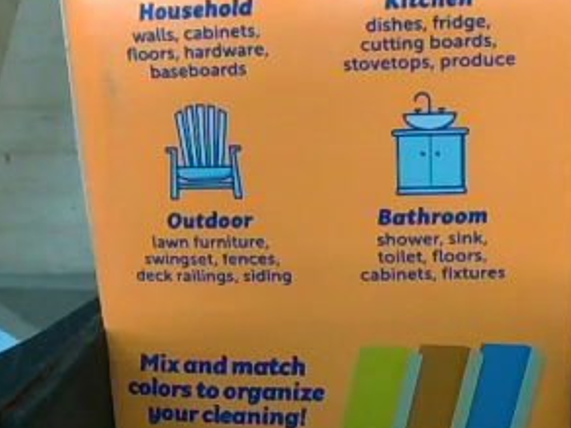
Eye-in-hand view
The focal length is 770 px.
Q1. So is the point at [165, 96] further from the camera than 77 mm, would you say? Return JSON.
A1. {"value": true}

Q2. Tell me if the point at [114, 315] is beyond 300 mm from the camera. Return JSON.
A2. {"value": false}

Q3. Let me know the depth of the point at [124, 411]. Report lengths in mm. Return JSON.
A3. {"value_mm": 122}

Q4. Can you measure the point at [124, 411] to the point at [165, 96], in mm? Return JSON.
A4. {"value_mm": 49}

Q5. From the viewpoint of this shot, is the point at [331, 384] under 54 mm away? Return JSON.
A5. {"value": false}

